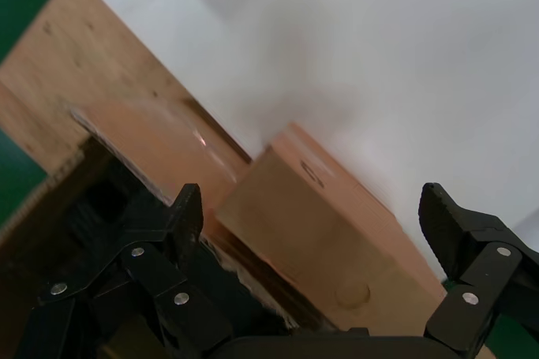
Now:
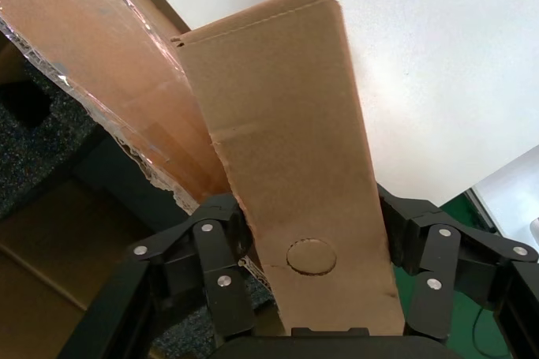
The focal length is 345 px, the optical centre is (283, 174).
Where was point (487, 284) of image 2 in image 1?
on the gripper
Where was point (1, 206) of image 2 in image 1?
hidden
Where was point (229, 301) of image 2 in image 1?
on the gripper
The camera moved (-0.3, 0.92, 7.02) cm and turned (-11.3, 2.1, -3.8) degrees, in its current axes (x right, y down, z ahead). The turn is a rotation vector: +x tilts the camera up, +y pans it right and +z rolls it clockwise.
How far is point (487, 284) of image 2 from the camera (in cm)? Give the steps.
Same point in image 1: it moves with the camera, so can't triangulate
Depth by eye: about 10.9 cm
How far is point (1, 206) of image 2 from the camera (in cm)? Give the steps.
Same point in image 1: hidden, so can't triangulate
Depth by eye: about 24.4 cm
